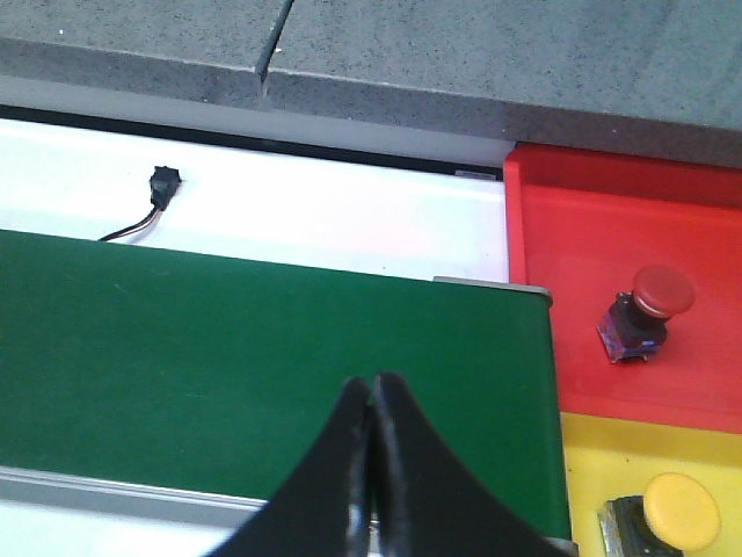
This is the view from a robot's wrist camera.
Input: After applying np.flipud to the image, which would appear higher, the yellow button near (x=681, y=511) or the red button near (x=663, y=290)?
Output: The yellow button
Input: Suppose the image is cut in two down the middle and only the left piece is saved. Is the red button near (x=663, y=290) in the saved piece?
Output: No
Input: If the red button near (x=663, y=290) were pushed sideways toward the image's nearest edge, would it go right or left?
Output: Right
